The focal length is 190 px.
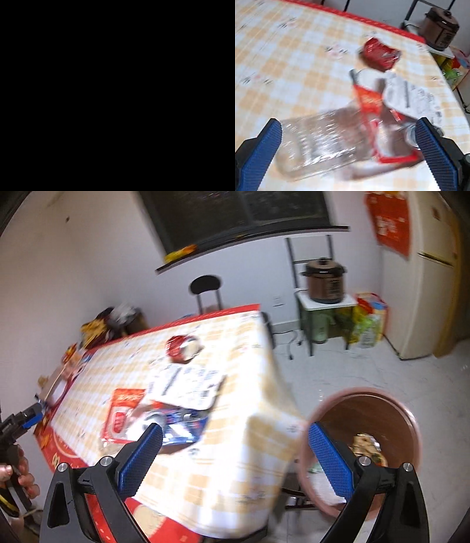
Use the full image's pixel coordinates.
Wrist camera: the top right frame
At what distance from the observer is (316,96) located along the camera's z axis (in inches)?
15.49

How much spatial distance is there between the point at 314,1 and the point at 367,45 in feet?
3.69

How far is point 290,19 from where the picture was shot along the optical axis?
0.54 m

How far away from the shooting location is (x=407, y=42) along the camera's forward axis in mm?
640

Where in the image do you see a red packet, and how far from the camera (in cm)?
[369,100], 32.3 cm

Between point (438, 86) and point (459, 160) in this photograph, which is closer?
point (459, 160)

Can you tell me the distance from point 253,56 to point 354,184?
1.190ft

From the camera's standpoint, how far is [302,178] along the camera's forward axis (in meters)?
0.28

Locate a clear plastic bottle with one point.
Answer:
(318, 145)

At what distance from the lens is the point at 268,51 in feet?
1.42

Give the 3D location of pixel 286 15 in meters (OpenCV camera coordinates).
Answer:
(-0.218, -0.255, 0.550)

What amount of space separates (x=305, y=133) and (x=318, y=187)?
102 mm

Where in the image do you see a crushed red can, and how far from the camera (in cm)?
[379, 54], 49.2 cm

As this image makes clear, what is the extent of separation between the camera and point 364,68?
49.1 centimetres

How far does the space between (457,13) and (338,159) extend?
1723 mm

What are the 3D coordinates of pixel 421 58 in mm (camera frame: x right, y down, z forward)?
(228, -117, 588)

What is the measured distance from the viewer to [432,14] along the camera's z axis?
3.888 ft

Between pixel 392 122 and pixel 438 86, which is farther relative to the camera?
pixel 438 86

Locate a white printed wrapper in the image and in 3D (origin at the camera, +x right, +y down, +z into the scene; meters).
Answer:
[413, 96], at (0.137, 0.005, 0.412)

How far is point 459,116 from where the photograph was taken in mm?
423

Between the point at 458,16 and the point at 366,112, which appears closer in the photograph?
the point at 366,112
